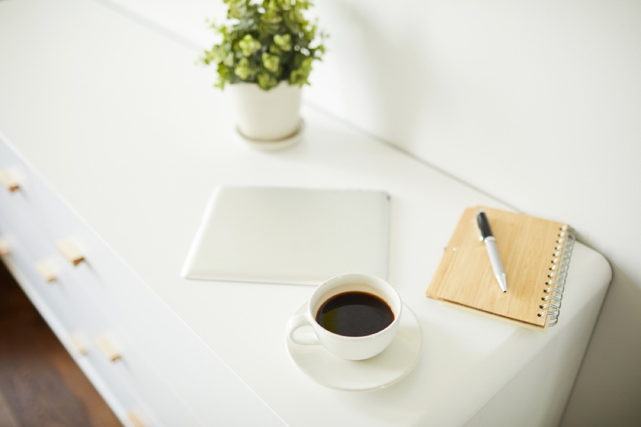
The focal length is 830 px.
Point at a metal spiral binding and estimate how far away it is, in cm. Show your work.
Location: (557, 275)
Opposite edges: (549, 325), (568, 225)
Apparent span = sqrt((568 - 549)**2 + (325 - 225)**2) = 102 px
True span ~ 11.8 cm
Distance from the camera = focal length * true span / apparent span = 830 * 11.8 / 102 = 96.0 cm
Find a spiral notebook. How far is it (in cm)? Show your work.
Location: (520, 264)
Opposite edges: (436, 270), (568, 267)
Apparent span = sqrt((568 - 436)**2 + (270 - 267)**2) = 132 px
True span ~ 15.5 cm
Distance from the camera = focal length * true span / apparent span = 830 * 15.5 / 132 = 97.5 cm
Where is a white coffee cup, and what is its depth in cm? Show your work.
Location: (343, 340)
Opposite edges: (286, 334), (401, 303)
Apparent span = sqrt((401 - 286)**2 + (334 - 303)**2) = 119 px
True span ~ 12.5 cm
Distance from the camera = focal length * true span / apparent span = 830 * 12.5 / 119 = 87.2 cm
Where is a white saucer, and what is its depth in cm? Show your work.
Location: (362, 369)
Opposite edges: (301, 369), (420, 350)
Apparent span = sqrt((420 - 301)**2 + (369 - 350)**2) = 121 px
True span ~ 12.8 cm
Distance from the camera = focal length * true span / apparent span = 830 * 12.8 / 121 = 87.8 cm
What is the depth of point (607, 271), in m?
0.984
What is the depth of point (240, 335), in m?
0.928
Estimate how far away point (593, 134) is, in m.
0.946
